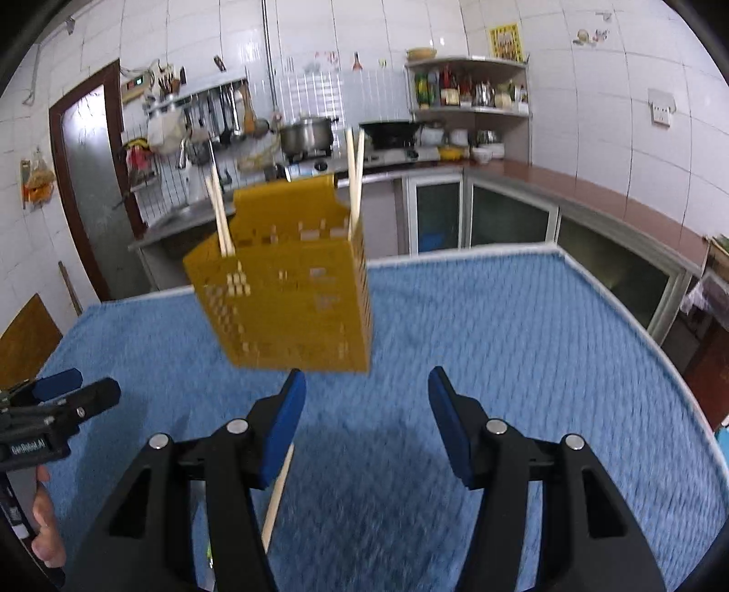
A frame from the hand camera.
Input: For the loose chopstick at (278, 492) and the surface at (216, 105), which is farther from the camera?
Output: the surface at (216, 105)
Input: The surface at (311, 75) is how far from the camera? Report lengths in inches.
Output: 46.4 inches
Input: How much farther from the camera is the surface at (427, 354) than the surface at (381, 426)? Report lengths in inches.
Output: 2.4 inches
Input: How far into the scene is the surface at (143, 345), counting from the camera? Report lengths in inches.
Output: 12.4 inches
